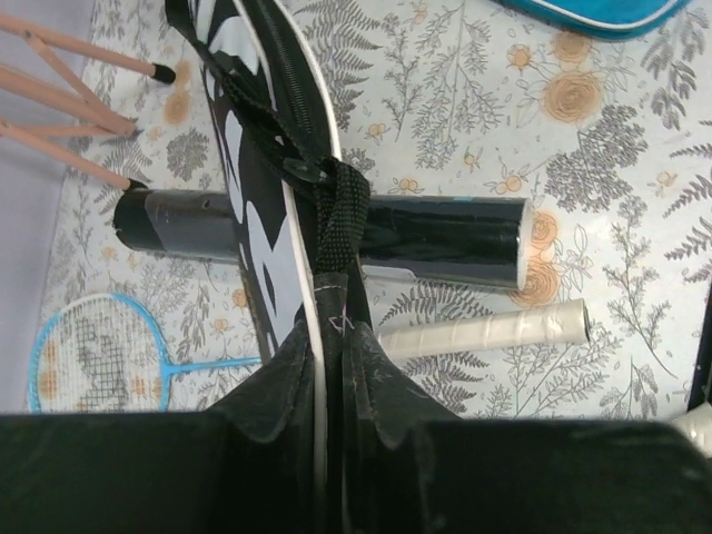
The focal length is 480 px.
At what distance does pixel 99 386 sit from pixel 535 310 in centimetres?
49.6

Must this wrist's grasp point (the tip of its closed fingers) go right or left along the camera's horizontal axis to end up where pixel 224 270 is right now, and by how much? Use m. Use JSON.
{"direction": "left", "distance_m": 0.132}

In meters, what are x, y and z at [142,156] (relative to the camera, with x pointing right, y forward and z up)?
(-0.253, 0.560, 0.131)

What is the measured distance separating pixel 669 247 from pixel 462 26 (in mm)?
244

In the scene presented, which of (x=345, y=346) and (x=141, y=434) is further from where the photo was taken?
(x=345, y=346)

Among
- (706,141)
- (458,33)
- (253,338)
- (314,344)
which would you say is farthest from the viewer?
(253,338)

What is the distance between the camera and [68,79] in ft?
1.517

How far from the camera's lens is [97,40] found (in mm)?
611

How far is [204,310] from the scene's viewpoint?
503mm

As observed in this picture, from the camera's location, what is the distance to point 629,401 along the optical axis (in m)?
0.341

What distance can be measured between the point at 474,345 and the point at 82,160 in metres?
0.426

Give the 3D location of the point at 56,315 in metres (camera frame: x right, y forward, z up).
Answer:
(-0.384, 0.598, -0.062)

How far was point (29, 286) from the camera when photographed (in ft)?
2.027

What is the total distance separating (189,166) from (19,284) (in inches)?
11.71

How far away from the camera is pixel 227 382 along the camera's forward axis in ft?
1.587

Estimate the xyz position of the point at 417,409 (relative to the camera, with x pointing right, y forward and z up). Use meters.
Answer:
(0.010, 0.080, -0.024)

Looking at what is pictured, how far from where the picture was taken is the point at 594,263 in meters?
0.357

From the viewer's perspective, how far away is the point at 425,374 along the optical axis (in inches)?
15.84

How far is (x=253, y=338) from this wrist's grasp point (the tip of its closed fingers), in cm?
34.5

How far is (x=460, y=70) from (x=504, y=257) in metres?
0.184

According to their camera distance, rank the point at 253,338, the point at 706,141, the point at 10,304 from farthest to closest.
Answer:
the point at 10,304
the point at 253,338
the point at 706,141

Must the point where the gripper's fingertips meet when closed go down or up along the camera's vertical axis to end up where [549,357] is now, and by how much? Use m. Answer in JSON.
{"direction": "down", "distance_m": 0.049}

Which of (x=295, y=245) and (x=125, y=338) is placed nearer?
(x=295, y=245)

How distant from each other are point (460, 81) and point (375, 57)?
8.7 cm

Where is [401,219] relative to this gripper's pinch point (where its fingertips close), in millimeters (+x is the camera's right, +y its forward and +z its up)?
(39, 211, 55)

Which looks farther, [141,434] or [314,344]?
[314,344]

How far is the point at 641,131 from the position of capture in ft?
1.155
